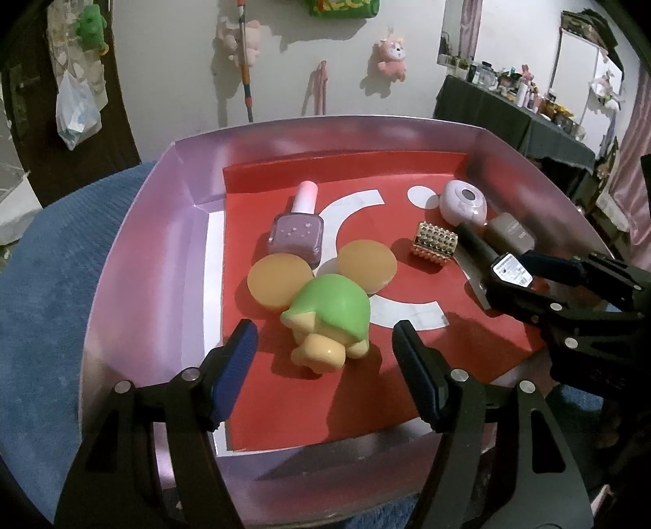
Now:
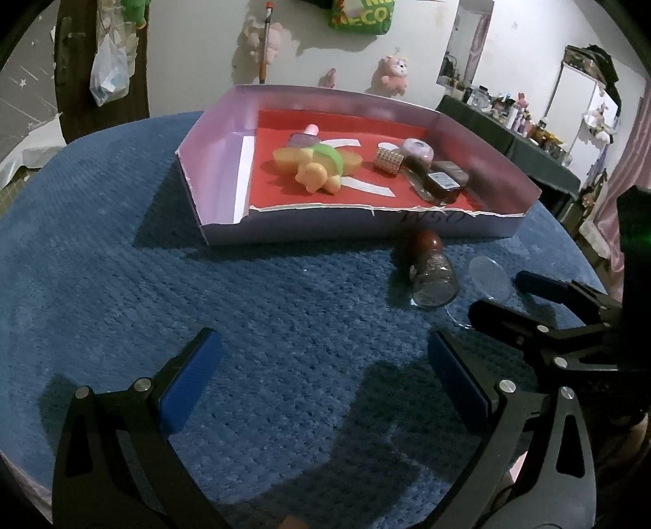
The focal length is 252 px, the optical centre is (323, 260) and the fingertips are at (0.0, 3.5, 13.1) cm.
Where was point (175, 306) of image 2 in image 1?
out of view
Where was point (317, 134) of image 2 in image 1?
[315, 205]
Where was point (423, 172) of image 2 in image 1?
[482, 258]
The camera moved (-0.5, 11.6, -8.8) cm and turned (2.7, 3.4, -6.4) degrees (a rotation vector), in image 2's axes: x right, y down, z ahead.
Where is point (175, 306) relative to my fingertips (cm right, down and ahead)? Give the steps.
Match in image 1: out of view, so can't triangulate
Depth ≈ 12.3 cm
Right of the camera ≈ -8.4 cm
Down from the camera ≈ 2.6 cm
Offset = (right, down, depth) − fingertips = (-8.4, 2.6, 12.3) − (0.0, 3.5, 13.1) = (-8.4, -0.9, -0.8) cm
Would the fingertips close on that exact spot? no
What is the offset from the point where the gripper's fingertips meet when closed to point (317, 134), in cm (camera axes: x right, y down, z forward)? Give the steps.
Match in image 1: (315, 205)
Lens distortion: too large to triangulate
Depth ≈ 28.5 cm
Right of the camera ≈ -0.8 cm
Down from the camera ≈ -15.7 cm
Offset = (right, down, depth) − fingertips = (-0.8, -15.7, 28.5) − (0.0, 3.5, 13.1) = (-0.8, -19.2, 15.4) cm
Would the fingertips close on that exact spot? no
